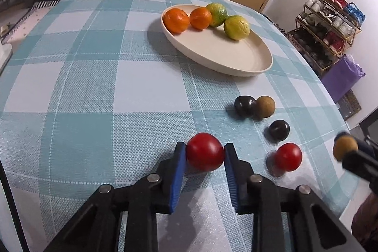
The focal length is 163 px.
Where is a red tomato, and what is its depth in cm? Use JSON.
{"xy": [204, 155], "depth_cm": 10.9}
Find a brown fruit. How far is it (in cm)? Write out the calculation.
Position in the image: (265, 106)
Edges: (265, 95), (265, 118)
Apparent size = 118 - 95 = 23 px
Actual size ≈ 2.5 cm
Distance from the camera = focal length · actual size / apparent size = 163 · 2.5 / 23 = 17.7 cm
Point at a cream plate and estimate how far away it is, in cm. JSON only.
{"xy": [236, 59], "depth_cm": 24.0}
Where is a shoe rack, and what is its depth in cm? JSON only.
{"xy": [331, 27], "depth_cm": 105.2}
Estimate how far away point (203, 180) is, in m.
0.120
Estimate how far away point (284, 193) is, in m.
0.069
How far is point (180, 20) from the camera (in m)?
0.202
